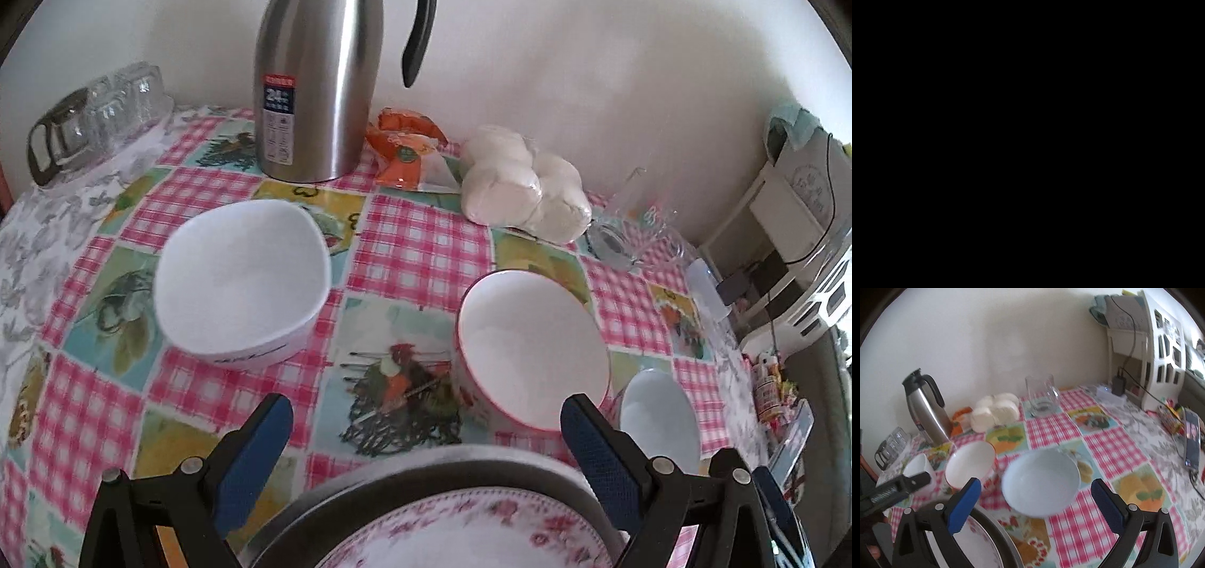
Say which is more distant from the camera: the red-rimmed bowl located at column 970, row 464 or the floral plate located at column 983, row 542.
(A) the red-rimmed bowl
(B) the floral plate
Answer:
(A) the red-rimmed bowl
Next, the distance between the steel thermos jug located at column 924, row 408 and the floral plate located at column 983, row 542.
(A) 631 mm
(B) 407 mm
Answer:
(B) 407 mm
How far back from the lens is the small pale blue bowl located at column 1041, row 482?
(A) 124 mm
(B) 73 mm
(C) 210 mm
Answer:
(C) 210 mm
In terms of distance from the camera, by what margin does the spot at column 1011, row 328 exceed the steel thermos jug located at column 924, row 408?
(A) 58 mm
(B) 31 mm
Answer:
(A) 58 mm
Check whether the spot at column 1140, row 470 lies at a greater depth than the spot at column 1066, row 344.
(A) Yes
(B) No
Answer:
(B) No
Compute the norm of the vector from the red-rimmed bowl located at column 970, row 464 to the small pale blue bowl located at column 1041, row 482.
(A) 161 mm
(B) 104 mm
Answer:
(A) 161 mm
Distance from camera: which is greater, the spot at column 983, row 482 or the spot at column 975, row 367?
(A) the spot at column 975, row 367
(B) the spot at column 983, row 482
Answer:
(A) the spot at column 975, row 367
